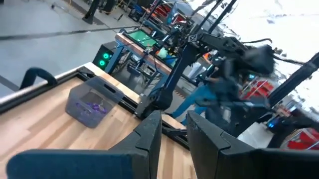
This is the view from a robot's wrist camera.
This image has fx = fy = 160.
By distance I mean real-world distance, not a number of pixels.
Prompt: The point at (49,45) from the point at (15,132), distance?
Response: Close to 233.7 cm.

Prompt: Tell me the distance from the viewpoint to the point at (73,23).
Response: The camera is 326.9 cm from the point at (73,23).

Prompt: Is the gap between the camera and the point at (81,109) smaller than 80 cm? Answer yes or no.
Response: Yes

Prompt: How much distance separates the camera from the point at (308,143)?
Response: That's 320.4 cm.

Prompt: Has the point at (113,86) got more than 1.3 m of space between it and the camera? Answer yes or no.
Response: No

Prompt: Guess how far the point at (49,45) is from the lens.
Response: Roughly 225.6 cm from the viewpoint.

